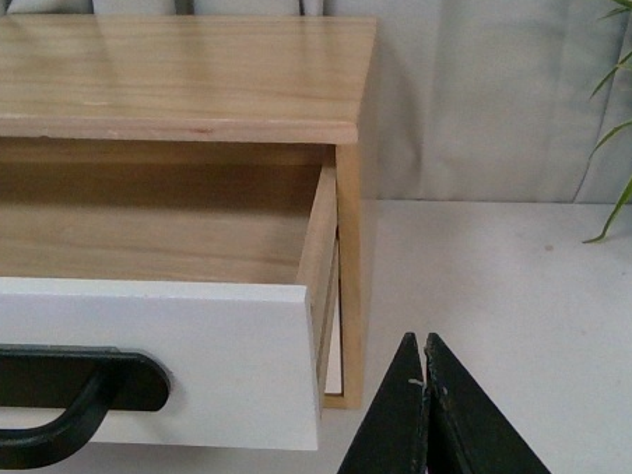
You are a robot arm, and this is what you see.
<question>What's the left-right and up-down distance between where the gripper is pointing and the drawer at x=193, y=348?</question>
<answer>left by 6.5 centimetres / down by 6.3 centimetres</answer>
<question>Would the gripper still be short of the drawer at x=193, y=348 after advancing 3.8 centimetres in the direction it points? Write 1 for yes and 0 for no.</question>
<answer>1</answer>
